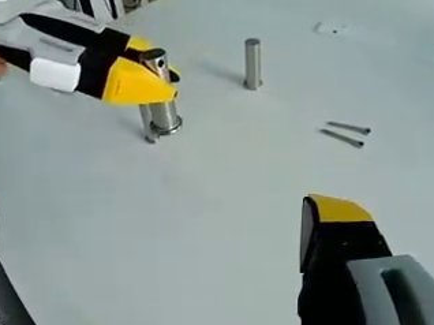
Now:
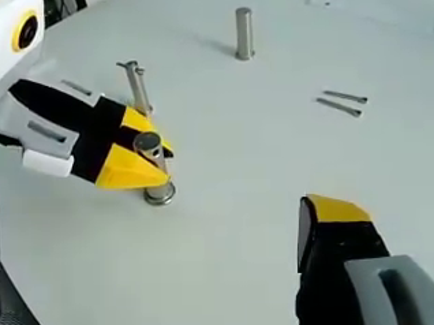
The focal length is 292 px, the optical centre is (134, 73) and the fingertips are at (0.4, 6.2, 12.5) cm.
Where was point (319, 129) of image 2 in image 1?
[323, 160]
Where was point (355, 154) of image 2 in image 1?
[356, 185]
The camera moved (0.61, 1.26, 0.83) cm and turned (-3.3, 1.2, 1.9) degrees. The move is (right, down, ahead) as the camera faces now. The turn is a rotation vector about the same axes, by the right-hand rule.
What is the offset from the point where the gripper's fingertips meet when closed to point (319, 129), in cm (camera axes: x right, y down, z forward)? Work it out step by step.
Match in image 1: (323, 160)
Lens distortion: too large to triangulate
Depth by eye ≈ 23.2 cm
Right of the camera ≈ 17.5 cm
Down from the camera ≈ 5.3 cm
Offset = (right, down, depth) - fingertips = (17.5, 5.3, 23.2) - (0.4, 6.2, 12.5) = (17.1, -0.9, 10.7) cm
Between the fingers? no
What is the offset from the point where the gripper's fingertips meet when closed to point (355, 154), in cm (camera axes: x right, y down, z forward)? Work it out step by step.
Match in image 1: (356, 185)
Lens distortion: too large to triangulate
Depth by eye ≈ 19.4 cm
Right of the camera ≈ 19.4 cm
Down from the camera ≈ 7.2 cm
Offset = (right, down, depth) - fingertips = (19.4, 7.2, 19.4) - (0.4, 6.2, 12.5) = (19.0, 1.0, 6.9) cm
Between the fingers? no
